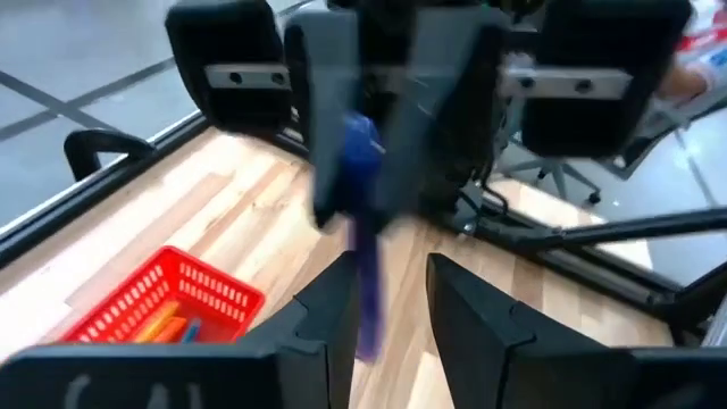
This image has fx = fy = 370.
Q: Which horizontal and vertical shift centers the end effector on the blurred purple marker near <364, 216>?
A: 1.1 cm to the left and 2.1 cm up
